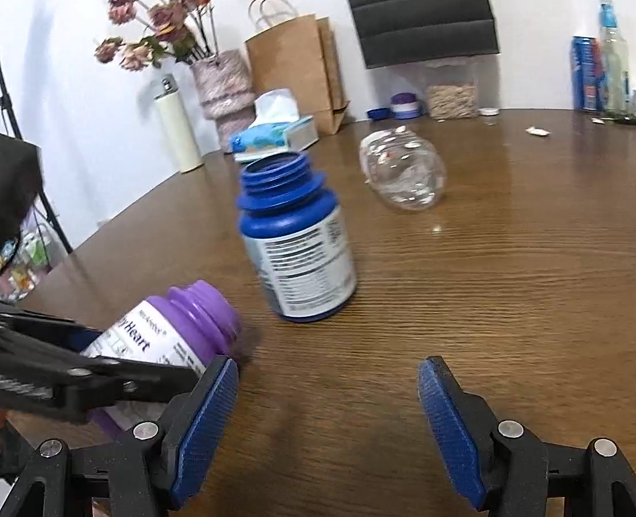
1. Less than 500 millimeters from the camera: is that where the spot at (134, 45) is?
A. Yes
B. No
B. No
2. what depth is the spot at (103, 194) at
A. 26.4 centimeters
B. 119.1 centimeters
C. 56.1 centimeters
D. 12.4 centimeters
B. 119.1 centimeters
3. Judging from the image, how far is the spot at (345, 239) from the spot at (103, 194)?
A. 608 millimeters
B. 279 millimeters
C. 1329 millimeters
C. 1329 millimeters
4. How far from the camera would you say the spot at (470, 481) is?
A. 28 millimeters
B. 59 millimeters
B. 59 millimeters
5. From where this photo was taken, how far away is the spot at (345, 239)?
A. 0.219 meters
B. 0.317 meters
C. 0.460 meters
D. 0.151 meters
A. 0.219 meters
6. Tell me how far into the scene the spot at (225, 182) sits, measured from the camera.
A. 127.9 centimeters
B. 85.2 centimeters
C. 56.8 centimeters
C. 56.8 centimeters
